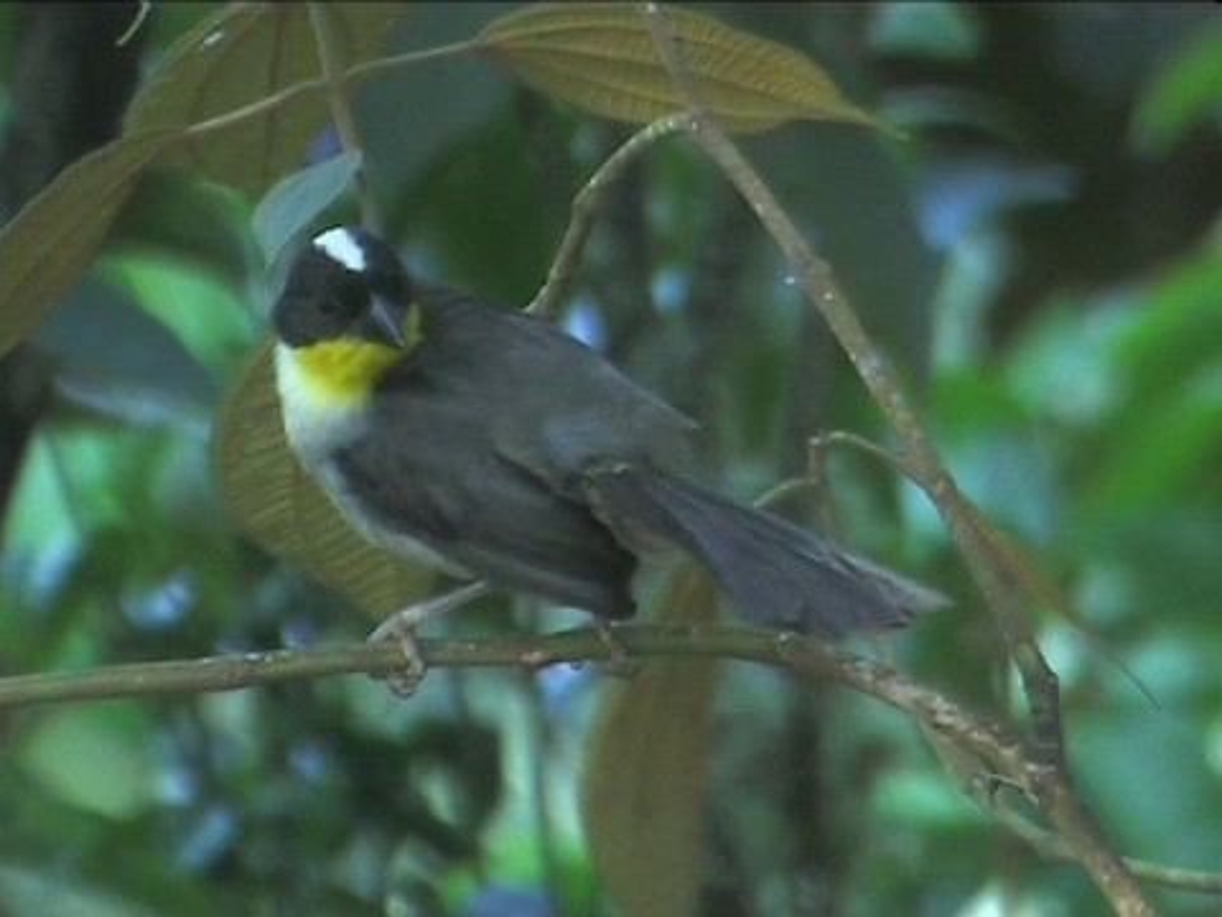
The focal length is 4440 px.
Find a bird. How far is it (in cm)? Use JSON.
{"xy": [525, 454], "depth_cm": 98.4}
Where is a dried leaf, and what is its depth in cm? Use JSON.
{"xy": [19, 278], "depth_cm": 96.3}
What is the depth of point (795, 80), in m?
0.957
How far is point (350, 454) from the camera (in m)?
1.015
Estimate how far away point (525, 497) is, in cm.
97.8
